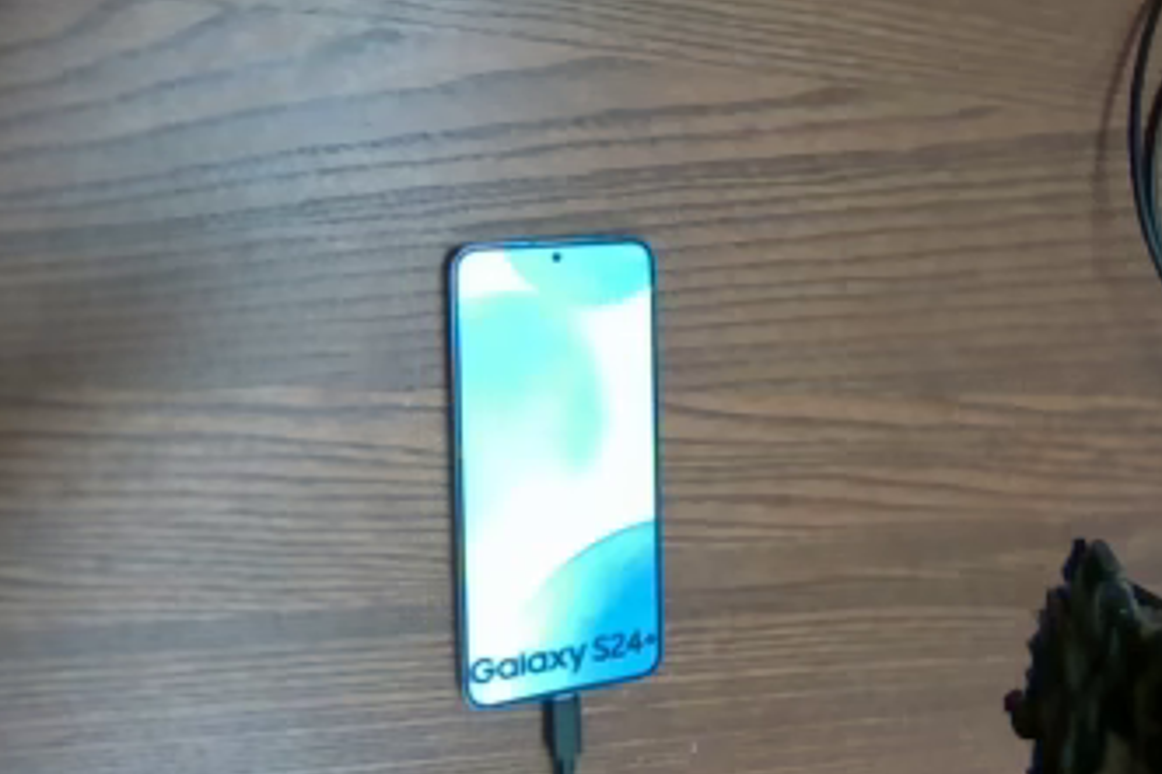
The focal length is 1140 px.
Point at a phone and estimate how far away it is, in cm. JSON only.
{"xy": [554, 358], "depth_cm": 39.2}
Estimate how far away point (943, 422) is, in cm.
46.6
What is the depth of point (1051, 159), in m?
0.484
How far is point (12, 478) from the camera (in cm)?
33.8
